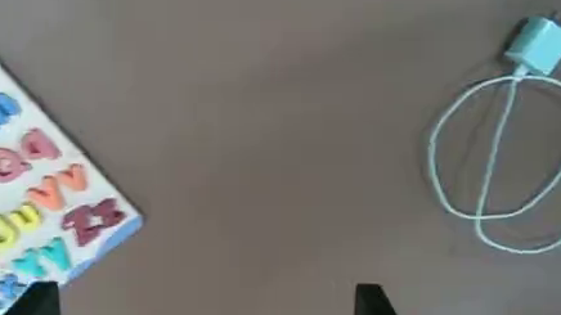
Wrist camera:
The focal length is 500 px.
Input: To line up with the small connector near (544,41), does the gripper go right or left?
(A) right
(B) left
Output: (A) right
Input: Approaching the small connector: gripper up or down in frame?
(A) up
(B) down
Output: (A) up
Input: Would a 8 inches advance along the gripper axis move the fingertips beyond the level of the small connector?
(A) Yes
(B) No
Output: (B) No
